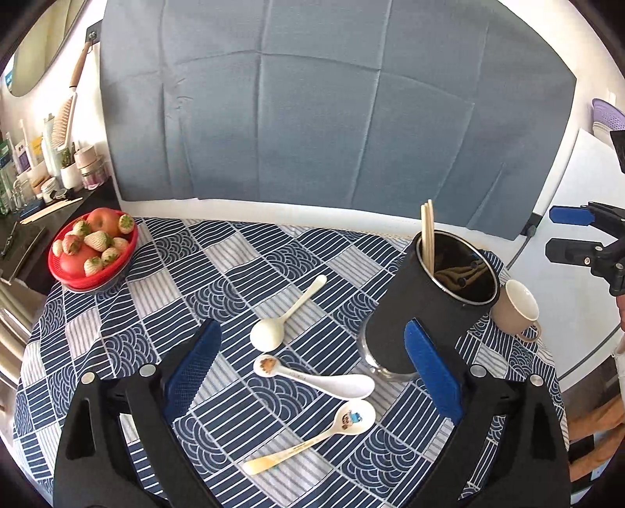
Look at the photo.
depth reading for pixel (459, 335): 19.9 cm.
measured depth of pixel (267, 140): 41.1 cm.
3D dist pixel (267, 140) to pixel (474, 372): 45.3 cm.
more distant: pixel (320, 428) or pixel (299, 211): Pixel (299, 211).
